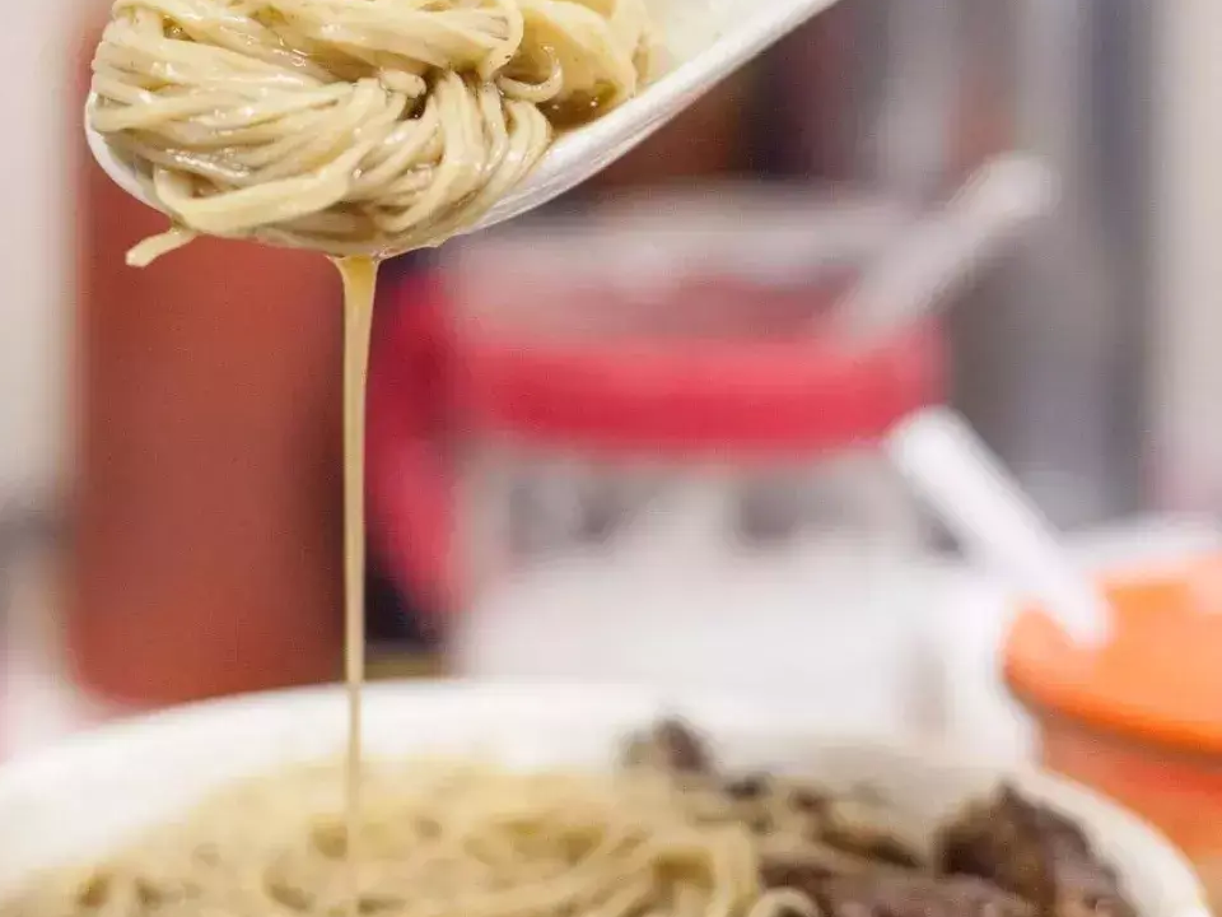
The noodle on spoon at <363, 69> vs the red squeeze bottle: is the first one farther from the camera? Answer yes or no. No.
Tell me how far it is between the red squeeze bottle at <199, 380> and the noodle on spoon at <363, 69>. ~17.4 cm.
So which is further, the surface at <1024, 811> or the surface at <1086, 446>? The surface at <1086, 446>.
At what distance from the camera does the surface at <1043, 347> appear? ~68.7 cm.
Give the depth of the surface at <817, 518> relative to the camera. ~52.7 cm.
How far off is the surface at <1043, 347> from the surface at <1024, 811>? ~33.9 cm.
